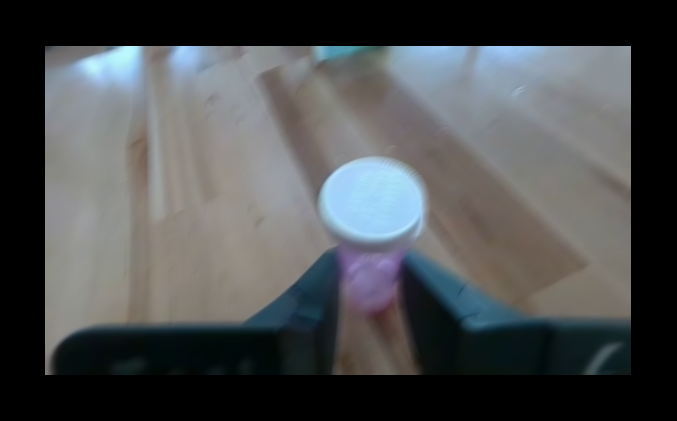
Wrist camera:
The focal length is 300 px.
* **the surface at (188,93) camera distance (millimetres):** 235
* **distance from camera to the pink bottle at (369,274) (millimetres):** 92
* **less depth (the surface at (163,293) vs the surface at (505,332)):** surface at (505,332)
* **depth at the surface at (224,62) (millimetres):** 255
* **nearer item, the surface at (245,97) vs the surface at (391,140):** surface at (391,140)
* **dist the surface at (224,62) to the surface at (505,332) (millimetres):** 286
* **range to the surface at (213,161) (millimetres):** 183
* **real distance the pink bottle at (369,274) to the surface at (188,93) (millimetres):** 226
